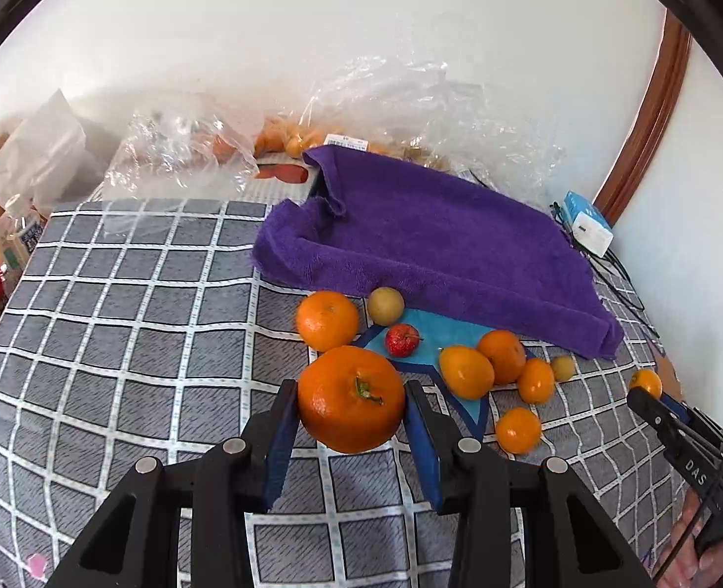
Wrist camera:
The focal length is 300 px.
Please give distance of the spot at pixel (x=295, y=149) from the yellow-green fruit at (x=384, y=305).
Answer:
27.7 cm
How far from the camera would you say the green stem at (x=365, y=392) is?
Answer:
10.0 cm
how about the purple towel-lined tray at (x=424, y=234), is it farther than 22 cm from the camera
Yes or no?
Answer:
yes
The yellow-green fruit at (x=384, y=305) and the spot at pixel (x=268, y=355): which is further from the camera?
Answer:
the yellow-green fruit at (x=384, y=305)
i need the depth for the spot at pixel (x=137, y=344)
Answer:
15.5 cm
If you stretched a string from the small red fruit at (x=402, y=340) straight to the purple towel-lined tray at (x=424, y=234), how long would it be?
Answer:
14.7 cm
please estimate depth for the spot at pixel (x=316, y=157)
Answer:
30.3 cm
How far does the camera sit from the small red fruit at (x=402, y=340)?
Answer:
19.4 cm
